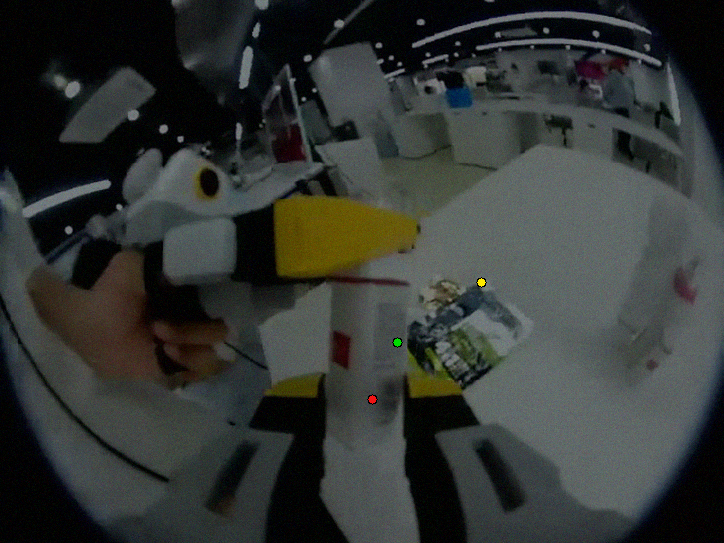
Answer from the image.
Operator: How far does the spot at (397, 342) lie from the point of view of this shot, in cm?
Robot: That's 9.8 cm.
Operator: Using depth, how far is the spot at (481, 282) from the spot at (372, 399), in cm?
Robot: ~29.2 cm
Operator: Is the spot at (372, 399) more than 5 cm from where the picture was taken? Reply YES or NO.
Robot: YES
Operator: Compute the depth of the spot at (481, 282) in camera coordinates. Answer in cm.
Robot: The camera is 32.5 cm from the spot at (481, 282).
